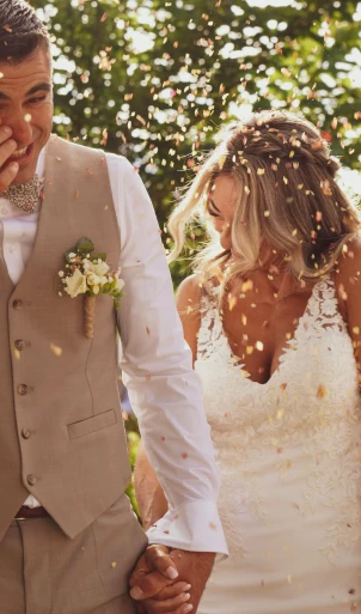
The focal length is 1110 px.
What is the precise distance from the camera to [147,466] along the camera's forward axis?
3353 mm

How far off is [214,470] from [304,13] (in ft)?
13.0

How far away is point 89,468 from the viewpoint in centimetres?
241

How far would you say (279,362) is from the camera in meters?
3.35

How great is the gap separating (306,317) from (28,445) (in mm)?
1244

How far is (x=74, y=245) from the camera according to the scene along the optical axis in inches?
97.4

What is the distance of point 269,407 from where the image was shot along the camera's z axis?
3338 mm

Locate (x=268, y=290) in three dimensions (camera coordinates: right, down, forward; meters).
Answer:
(0.28, -0.05, 3.55)

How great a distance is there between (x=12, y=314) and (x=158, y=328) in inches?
14.6

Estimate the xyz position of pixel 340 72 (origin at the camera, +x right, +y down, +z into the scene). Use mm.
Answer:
(861, -1262, 5954)

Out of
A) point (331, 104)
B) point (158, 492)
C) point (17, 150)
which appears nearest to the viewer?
point (17, 150)

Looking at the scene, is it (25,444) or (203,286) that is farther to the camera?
(203,286)

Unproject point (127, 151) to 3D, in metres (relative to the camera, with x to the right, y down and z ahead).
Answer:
(-0.29, -0.86, 6.10)

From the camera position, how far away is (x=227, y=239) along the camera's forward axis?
143 inches

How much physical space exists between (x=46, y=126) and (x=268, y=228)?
4.12ft

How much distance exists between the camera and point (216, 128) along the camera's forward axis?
5.92 meters

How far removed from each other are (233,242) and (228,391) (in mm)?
480

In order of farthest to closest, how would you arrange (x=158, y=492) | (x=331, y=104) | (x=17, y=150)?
(x=331, y=104), (x=158, y=492), (x=17, y=150)

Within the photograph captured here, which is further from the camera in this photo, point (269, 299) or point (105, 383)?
point (269, 299)

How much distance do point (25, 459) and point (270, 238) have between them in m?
1.39

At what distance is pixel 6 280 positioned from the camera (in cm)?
239

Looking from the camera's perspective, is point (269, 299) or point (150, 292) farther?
point (269, 299)

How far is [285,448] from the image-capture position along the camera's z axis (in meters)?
3.35
